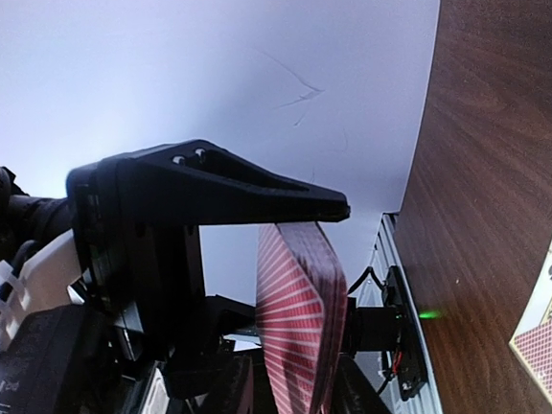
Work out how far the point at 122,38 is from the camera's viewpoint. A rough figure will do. 0.43m
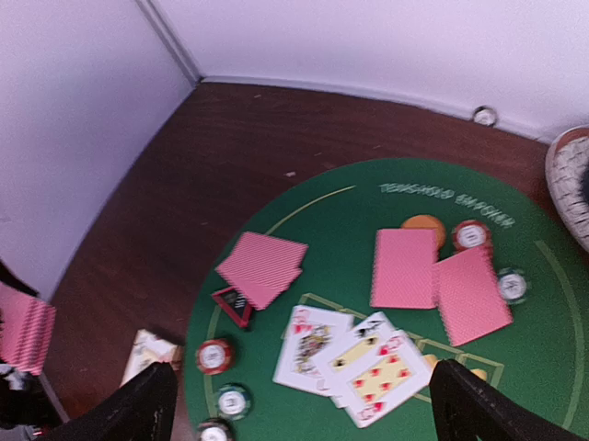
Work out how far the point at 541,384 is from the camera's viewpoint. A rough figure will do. 0.21m
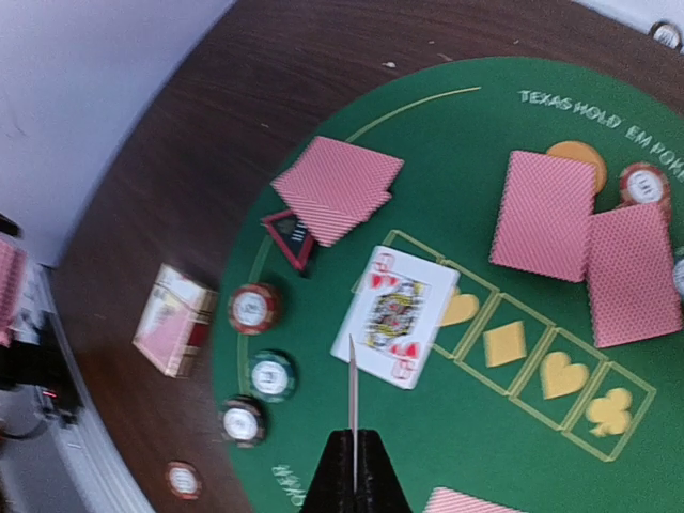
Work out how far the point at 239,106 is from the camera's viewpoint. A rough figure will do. 0.38m
